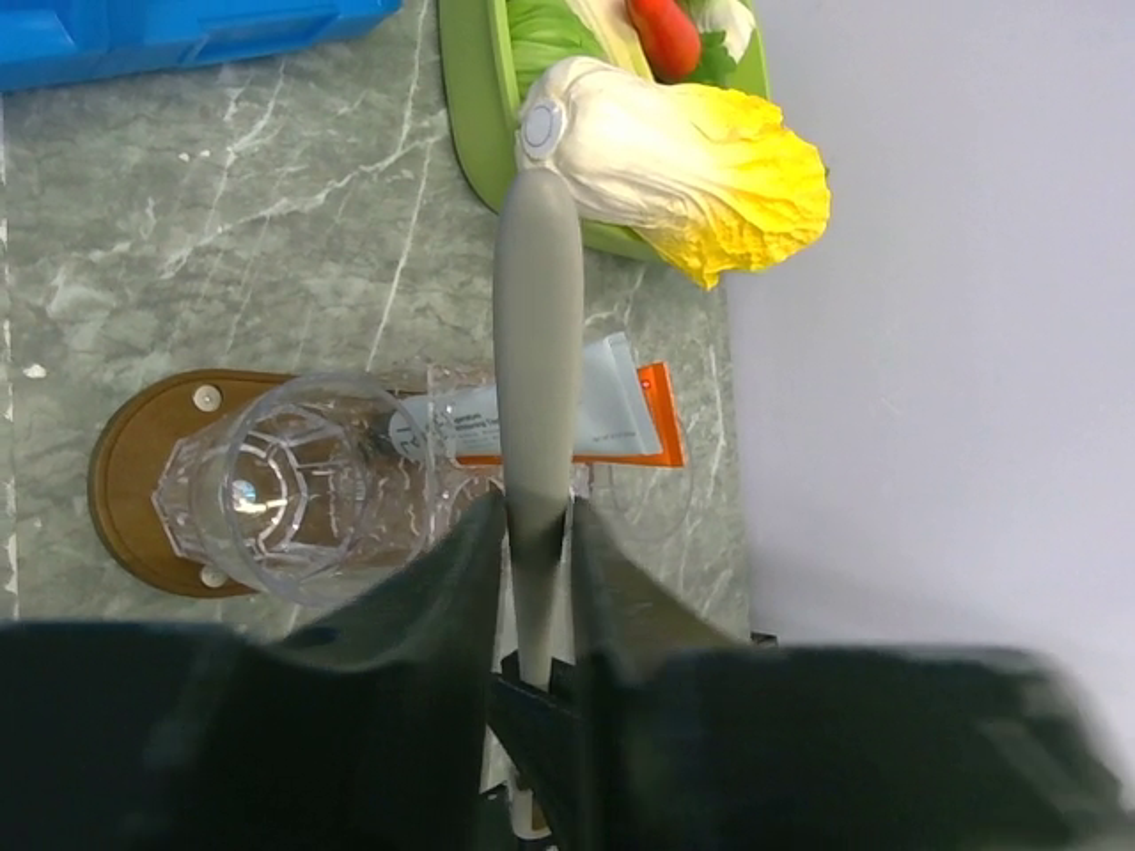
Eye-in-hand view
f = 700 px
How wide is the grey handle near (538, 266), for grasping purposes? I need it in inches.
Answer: Approximately 0.5 in
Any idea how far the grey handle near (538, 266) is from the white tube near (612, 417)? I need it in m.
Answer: Approximately 0.166 m
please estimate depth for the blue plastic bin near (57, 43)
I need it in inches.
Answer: Approximately 9.6 in
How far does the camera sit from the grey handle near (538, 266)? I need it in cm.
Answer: Approximately 10.9 cm
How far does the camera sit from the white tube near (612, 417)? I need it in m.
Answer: Approximately 0.272 m
